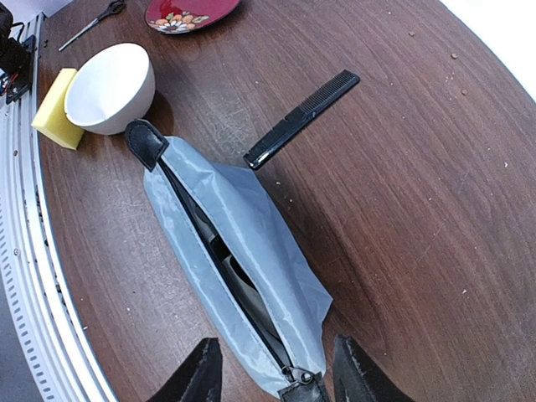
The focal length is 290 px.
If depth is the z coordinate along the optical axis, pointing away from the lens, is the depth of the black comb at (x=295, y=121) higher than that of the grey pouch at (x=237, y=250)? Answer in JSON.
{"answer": "yes"}
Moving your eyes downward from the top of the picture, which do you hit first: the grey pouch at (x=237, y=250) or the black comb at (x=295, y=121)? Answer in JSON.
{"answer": "the black comb"}
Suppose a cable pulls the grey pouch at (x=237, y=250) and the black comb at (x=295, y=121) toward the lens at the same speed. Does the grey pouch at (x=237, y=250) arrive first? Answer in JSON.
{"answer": "yes"}
